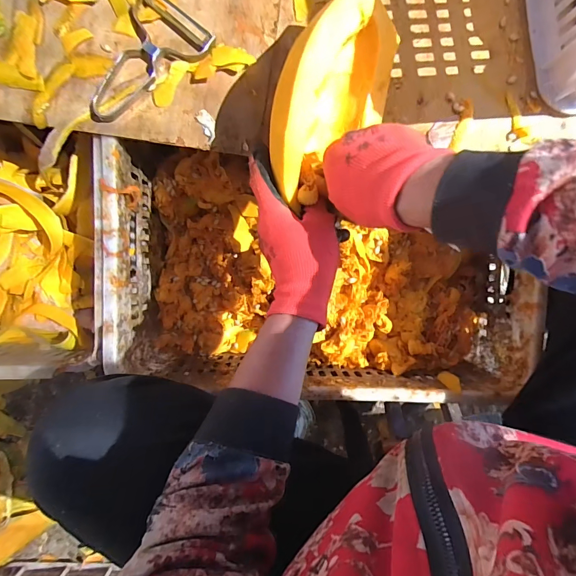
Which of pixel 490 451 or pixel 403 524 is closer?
pixel 403 524

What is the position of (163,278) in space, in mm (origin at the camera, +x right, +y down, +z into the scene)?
(-181, -13, 526)

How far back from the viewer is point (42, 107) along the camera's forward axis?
15.04 inches

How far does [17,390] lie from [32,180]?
402mm

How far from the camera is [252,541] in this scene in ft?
0.778

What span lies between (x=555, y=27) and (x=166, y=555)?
0.586 m

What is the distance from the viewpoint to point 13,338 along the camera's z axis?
0.484 m

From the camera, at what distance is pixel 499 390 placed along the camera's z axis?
1.438 feet

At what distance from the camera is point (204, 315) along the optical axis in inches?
21.52

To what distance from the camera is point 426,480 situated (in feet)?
0.678

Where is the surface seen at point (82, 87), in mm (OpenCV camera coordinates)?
(-219, -213, 385)

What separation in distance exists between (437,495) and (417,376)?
0.963 feet

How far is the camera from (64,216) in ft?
1.589

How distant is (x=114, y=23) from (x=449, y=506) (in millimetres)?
518

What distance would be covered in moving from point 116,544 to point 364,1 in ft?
1.729

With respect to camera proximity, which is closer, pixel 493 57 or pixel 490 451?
pixel 490 451

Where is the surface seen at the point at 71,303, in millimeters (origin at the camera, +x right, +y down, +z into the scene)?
(-291, 21, 485)

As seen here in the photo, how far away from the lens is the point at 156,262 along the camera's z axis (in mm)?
539

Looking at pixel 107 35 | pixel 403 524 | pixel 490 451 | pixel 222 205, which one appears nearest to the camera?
pixel 403 524

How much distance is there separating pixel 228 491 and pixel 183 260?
38.4 cm

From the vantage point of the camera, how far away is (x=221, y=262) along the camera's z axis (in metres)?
0.552

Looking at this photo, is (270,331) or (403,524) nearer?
(403,524)

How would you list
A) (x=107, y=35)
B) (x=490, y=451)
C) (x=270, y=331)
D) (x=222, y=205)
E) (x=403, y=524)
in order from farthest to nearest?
(x=222, y=205) > (x=107, y=35) > (x=270, y=331) > (x=490, y=451) > (x=403, y=524)
